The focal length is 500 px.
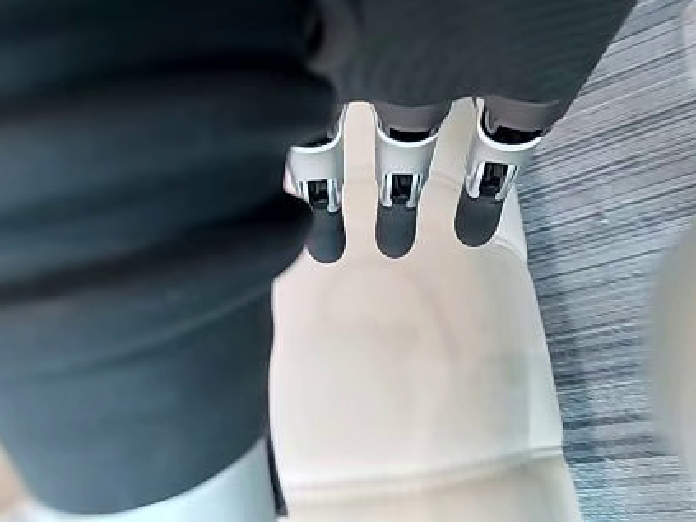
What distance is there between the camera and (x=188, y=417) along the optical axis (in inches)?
2.40

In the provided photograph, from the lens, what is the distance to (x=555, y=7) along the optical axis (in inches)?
2.71

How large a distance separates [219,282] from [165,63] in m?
0.023

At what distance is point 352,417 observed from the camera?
0.914ft

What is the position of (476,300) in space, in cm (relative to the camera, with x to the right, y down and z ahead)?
(8.8, 2.7, 33.8)

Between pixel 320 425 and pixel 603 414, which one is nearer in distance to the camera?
pixel 320 425

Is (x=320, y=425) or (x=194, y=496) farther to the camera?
(x=320, y=425)

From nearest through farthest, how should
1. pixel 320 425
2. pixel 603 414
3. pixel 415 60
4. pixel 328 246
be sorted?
pixel 415 60 < pixel 328 246 < pixel 320 425 < pixel 603 414

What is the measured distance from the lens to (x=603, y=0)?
0.069 m

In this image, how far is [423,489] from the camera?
0.271 meters

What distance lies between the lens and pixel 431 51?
2.91 inches

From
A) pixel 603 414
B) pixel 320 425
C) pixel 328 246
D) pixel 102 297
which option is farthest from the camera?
pixel 603 414

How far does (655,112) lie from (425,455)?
0.500 meters

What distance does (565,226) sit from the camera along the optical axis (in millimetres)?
587

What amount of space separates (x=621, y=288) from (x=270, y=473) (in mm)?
565

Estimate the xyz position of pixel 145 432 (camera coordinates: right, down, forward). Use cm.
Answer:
(-2.4, 2.1, 6.0)

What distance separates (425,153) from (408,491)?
0.659 ft

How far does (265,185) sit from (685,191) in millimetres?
602

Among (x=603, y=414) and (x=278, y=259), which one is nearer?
(x=278, y=259)

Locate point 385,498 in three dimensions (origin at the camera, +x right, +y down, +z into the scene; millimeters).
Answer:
(21, 131, 267)

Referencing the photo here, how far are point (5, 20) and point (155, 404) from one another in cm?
4.0

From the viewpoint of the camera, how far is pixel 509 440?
0.314m

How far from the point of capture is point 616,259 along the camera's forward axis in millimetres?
551
